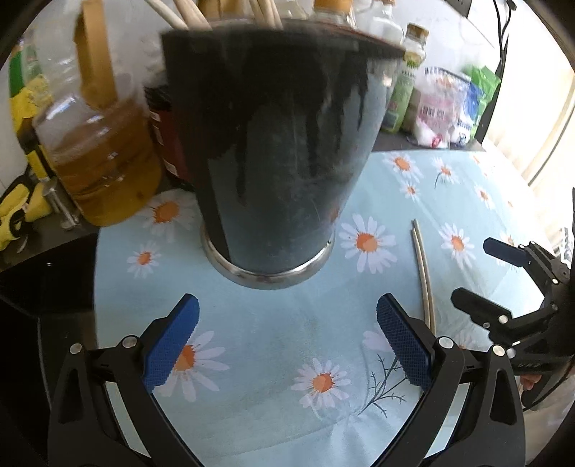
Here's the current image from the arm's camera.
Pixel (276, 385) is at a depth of 13 cm.
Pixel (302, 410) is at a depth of 12 cm.
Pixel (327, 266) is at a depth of 18 cm.
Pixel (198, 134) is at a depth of 7 cm.
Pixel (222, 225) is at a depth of 12 cm.
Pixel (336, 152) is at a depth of 8 cm.
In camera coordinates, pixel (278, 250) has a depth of 13 cm.
